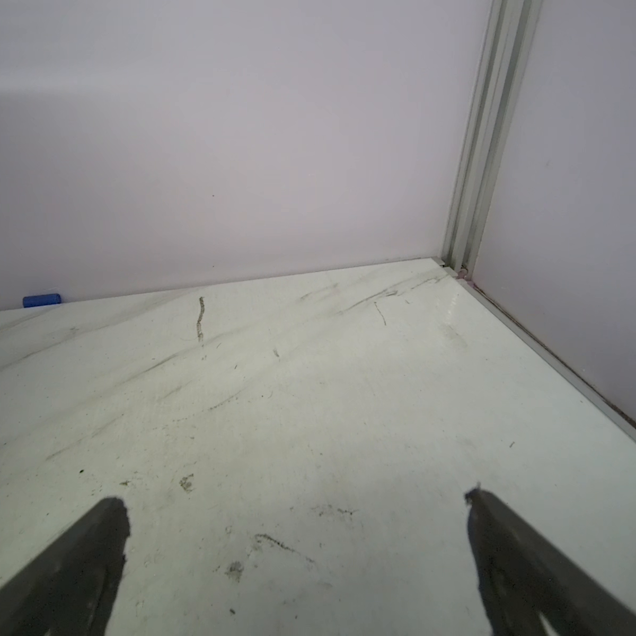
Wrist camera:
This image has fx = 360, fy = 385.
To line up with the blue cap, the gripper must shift left.
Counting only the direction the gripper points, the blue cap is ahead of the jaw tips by 11.8 inches.
